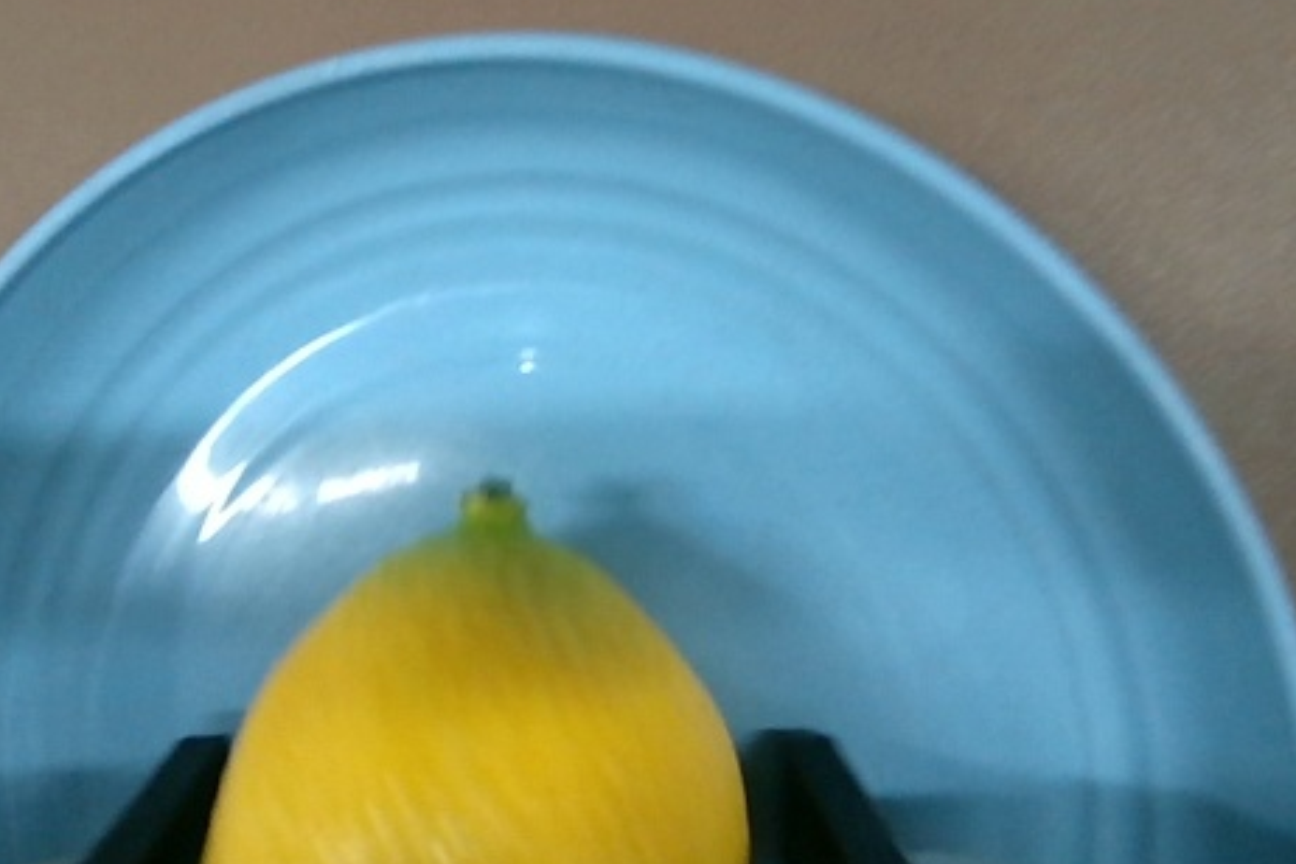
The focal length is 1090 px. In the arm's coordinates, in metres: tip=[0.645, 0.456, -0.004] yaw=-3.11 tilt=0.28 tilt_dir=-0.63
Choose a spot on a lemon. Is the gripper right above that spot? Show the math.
Lemon: pixel (481, 820)
Going straight down, the gripper lands at: (513, 758)
Error right in the picture ~ 0.013 m (measured in the arm's xy plane; from this camera angle, the point appears left of the landing spot)
Error up in the picture ~ 0.013 m (measured in the arm's xy plane; from this camera angle, the point appears below the landing spot)
Picture right, in the arm's axes = (cos(yaw), sin(yaw)) = (cos(-3.11), sin(-3.11)) = (-1.000, -0.032)
Picture up, in the arm's axes = (-sin(yaw), cos(yaw)) = (0.032, -1.000)
Move = error right * picture right + error up * picture up = 0.013 * (-1.000, -0.032) + 0.013 * (0.032, -1.000) = (-0.013, -0.013) m
New position = tip + move = (0.645, 0.456) + (-0.013, -0.013) = (0.632, 0.443) m
Distance to move = sqrt((-0.013)**2 + (-0.013)**2) = 0.018 m
Lined up (within 0.02 m)? 0.018 < 0.02, so yes
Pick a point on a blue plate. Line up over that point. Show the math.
Blue plate: pixel (655, 287)
Going straight down, the gripper lands at: (513, 758)
Error right in the picture ~ 0.024 m
Error up in the picture ~ 0.069 m
Picture right, in the arm's axes = (cos(yaw), sin(yaw)) = (cos(-3.11), sin(-3.11)) = (-1.000, -0.032)
Picture up, in the arm's axes = (-sin(yaw), cos(yaw)) = (0.032, -1.000)
Move = error right * picture right + error up * picture up = 0.024 * (-1.000, -0.032) + 0.069 * (0.032, -1.000) = (-0.022, -0.070) m
New position = tip + move = (0.645, 0.456) + (-0.022, -0.070) = (0.623, 0.386) m
Distance to move = sqrt((-0.022)**2 + (-0.070)**2) = 0.073 m
Lined up before moving (within 0.02 m)? 0.073 >= 0.02, so no
